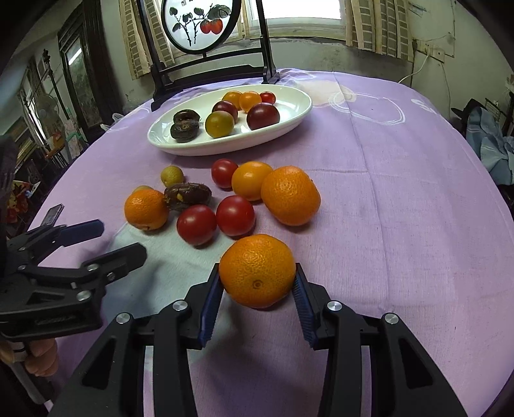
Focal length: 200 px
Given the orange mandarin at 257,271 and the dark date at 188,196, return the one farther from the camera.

dark date

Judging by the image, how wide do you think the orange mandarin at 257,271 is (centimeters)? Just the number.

4.1

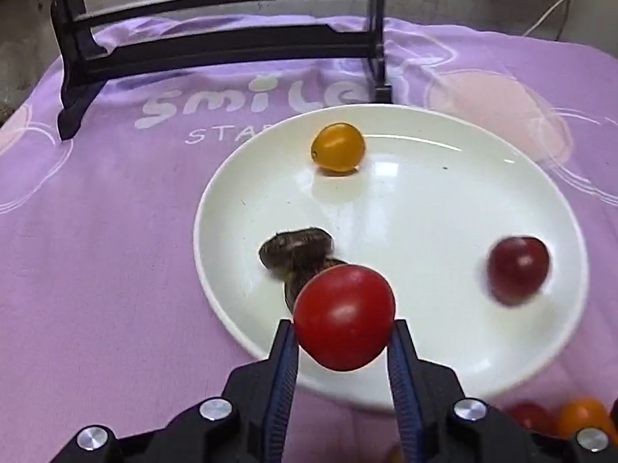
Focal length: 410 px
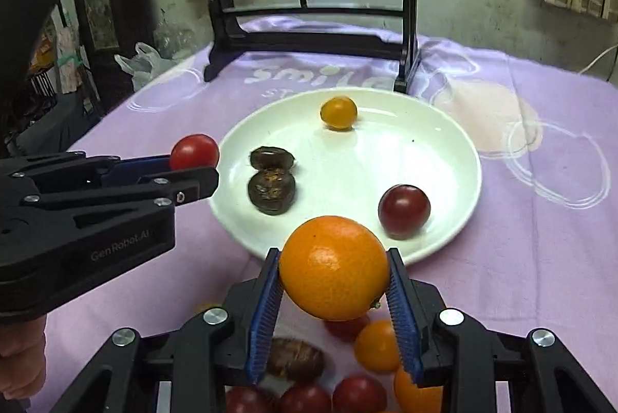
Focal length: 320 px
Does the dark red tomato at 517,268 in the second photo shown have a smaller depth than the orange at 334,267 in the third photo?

Nope

